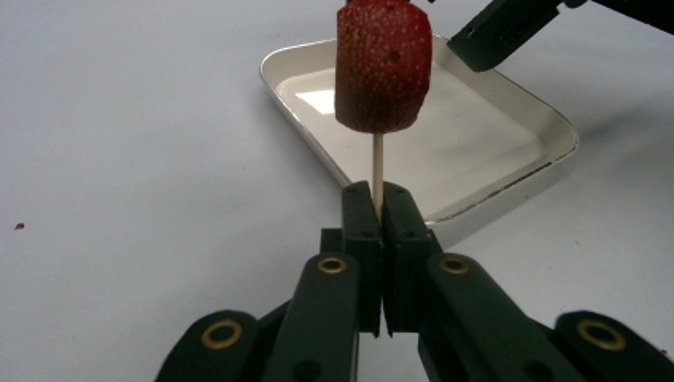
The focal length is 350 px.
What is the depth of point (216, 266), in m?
0.136
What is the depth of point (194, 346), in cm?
5.3
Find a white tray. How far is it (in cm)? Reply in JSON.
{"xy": [487, 136], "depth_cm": 21.2}
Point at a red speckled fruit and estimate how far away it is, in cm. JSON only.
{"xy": [385, 50], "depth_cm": 7.6}
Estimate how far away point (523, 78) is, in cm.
27.5
